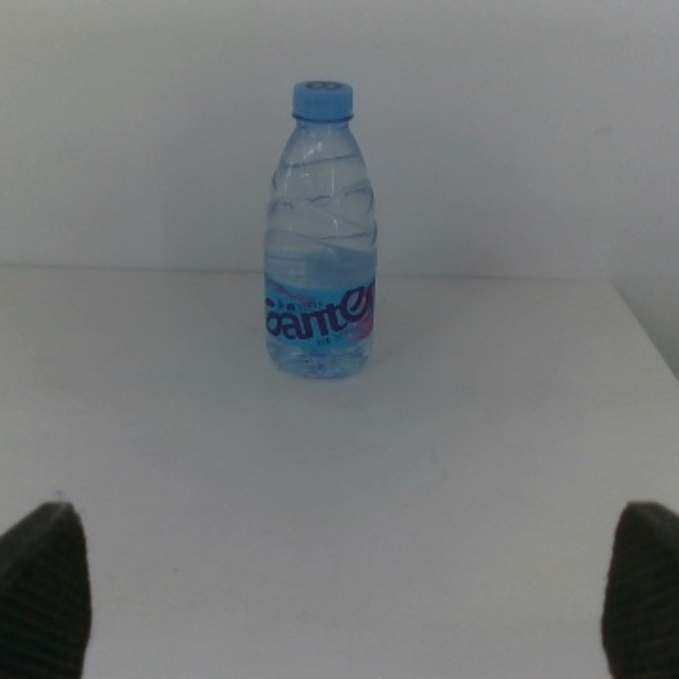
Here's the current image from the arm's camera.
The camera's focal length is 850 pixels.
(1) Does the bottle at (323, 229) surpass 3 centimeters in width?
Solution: Yes.
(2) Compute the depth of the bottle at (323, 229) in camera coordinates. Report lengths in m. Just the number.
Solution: 0.474
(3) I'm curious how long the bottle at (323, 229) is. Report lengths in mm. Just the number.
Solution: 169
